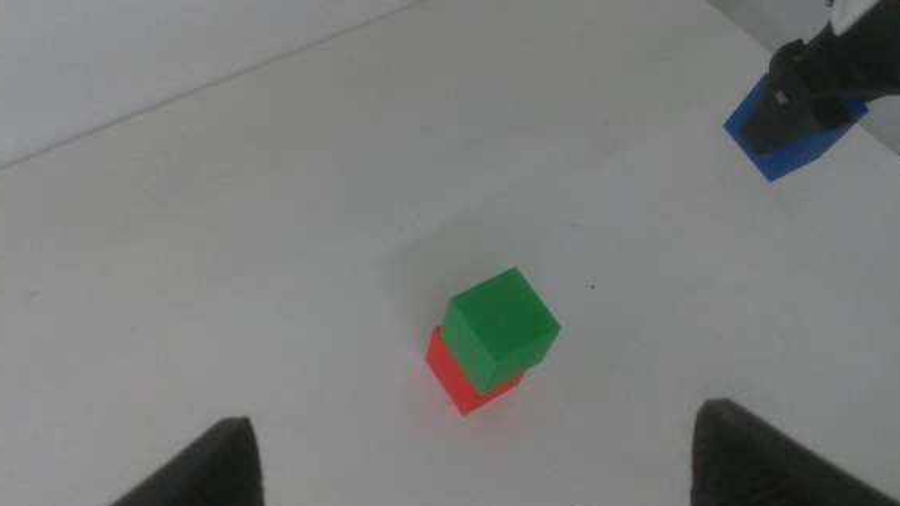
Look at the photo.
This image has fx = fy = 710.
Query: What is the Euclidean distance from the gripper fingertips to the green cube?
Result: About 30.9 centimetres straight-line.
